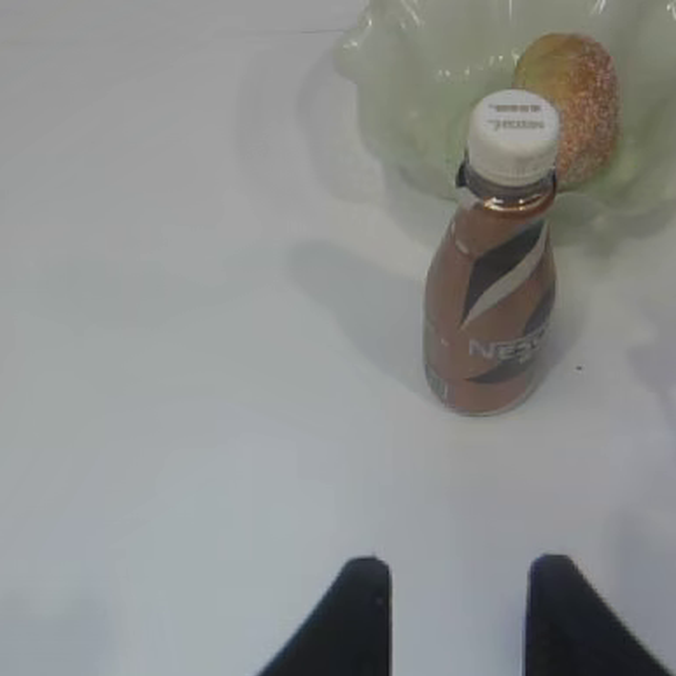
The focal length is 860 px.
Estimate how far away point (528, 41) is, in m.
0.546
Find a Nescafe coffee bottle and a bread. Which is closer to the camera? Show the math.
Nescafe coffee bottle: at (489, 281), depth ~ 34.4 cm
Bread: at (564, 69), depth ~ 47.4 cm
Compare the depths: 34.4 < 47.4
Closer: Nescafe coffee bottle
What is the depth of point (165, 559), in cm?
38.2
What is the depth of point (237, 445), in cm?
41.4
